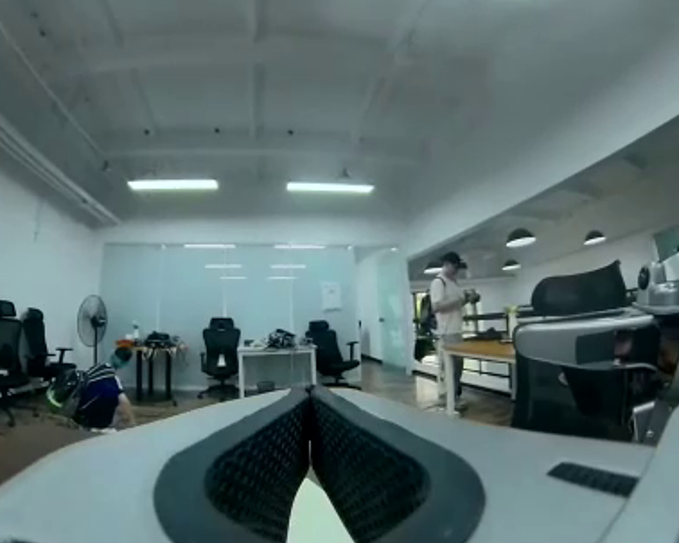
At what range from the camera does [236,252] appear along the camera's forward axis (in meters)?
4.292

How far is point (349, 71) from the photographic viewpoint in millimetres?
2743

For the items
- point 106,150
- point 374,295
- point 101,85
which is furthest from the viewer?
point 374,295

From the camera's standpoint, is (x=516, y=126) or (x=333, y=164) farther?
(x=333, y=164)

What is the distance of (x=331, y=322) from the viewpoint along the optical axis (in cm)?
453.9

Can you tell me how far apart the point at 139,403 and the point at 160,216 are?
3.015 meters

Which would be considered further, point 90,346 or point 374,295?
point 374,295

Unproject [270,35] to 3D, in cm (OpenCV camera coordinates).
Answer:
(-63.2, -239.0, 213.0)

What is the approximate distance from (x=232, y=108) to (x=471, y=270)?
6.642 metres

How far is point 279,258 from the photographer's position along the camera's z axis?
4496 millimetres

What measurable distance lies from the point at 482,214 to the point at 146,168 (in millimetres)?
5270

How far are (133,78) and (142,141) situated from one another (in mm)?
1134

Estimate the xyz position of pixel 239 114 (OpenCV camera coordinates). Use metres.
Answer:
(-1.306, -2.133, 3.170)

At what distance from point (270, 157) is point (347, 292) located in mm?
2637

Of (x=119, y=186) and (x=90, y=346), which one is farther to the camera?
(x=119, y=186)

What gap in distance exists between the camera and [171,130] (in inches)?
125.38

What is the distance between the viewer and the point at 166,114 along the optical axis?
2.856m

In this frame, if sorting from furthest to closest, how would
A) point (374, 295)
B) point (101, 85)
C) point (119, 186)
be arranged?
point (374, 295)
point (119, 186)
point (101, 85)

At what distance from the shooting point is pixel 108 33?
60.43 inches

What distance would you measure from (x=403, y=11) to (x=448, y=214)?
2.895 m

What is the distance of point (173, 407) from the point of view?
2.809 metres

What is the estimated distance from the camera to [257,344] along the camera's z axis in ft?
11.395

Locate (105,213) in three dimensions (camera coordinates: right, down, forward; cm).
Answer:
(-355.1, -86.6, 319.6)
